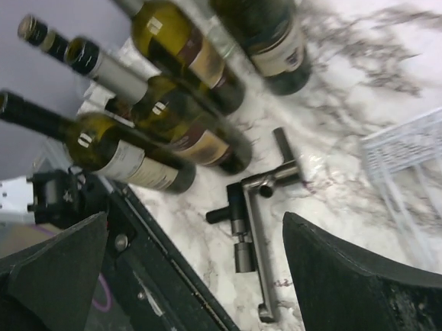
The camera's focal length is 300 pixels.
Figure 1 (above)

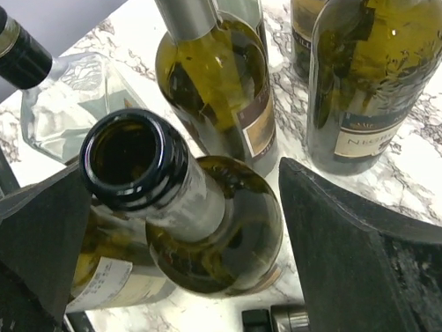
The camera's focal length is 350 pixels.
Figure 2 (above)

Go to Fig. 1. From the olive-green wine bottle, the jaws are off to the right as seen in the photo.
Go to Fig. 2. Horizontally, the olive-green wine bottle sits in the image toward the right.
